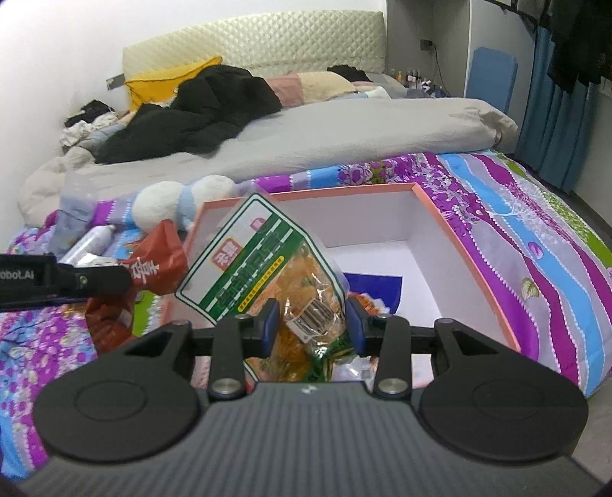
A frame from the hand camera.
Could you estimate how far the surface at column 436, row 242 is from the camera in m? Leave out the unit. 0.372
The surface at column 452, row 93 — depth in m? Leave out the unit. 1.656
So how far away from us is the surface at column 397, row 292 in this picture in m? Leave out the unit. 0.338
